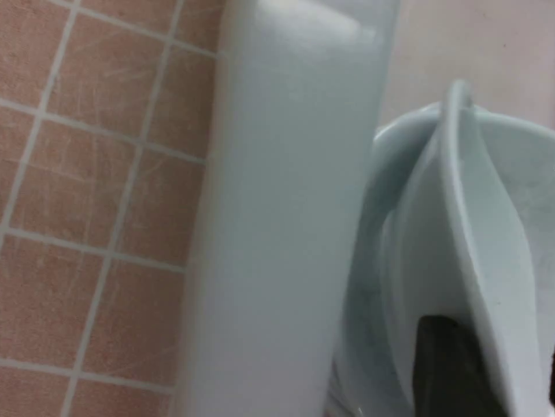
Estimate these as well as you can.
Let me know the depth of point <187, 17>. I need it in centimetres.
21.9 centimeters.

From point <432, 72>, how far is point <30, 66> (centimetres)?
16.9 centimeters.

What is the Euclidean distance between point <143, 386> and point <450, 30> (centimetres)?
20.7 centimeters.

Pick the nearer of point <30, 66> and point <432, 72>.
Point <30, 66>.

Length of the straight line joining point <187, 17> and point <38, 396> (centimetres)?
15.4 centimeters.

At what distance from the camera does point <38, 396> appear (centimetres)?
19.1 centimeters.

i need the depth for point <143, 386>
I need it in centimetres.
20.0 centimeters.

